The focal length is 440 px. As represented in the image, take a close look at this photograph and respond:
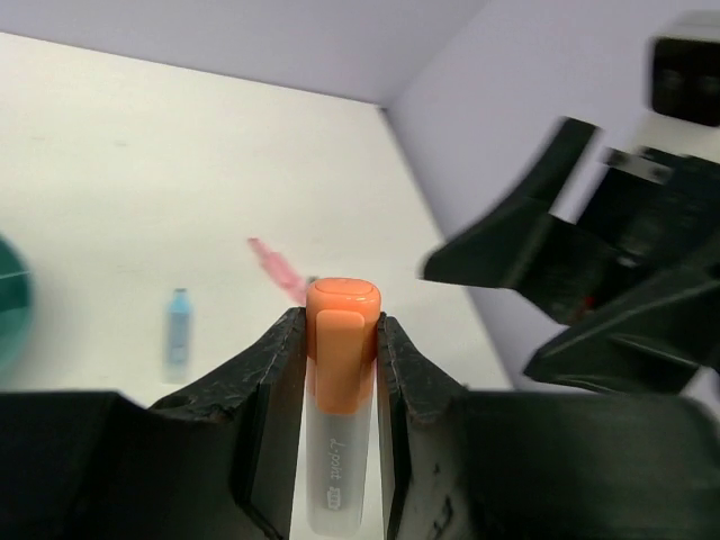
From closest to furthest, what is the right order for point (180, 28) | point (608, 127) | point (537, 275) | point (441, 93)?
point (537, 275) < point (180, 28) < point (608, 127) < point (441, 93)

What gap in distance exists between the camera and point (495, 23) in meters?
0.75

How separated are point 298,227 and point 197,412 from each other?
23.04 inches

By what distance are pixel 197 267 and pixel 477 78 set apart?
23.26 inches

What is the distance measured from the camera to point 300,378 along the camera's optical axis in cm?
13.4

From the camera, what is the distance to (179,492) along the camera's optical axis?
53mm

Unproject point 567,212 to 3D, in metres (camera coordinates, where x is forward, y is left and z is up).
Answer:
(0.705, -0.333, 0.100)

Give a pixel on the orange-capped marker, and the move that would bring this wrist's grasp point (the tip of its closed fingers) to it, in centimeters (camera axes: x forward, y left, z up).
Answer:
[338, 383], offset (-0.9, 0.1, -1.8)

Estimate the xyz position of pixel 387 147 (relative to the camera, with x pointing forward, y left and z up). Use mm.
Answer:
(887, -55, 253)

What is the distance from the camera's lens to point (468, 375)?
730 mm

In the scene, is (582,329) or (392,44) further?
(392,44)

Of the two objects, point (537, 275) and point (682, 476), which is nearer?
point (682, 476)

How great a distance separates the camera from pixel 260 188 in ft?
2.07

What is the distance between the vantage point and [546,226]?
0.24 metres

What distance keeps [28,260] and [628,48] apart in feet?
2.59

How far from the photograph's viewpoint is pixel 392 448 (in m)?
0.09

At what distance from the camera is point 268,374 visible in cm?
9.2

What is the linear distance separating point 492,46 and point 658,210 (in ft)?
2.21
